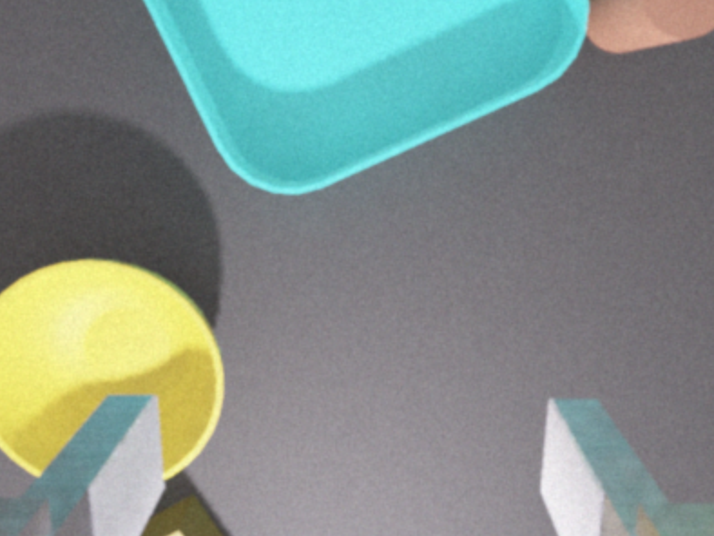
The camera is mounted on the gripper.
depth reading for the bowl at column 93, row 355: 0.472 m
point column 531, row 382 z-depth: 0.485 m
lens-to-point column 522, row 486 distance: 0.503 m
estimated 3D distance, point column 28, row 332 to the bowl at column 93, row 355: 0.044 m
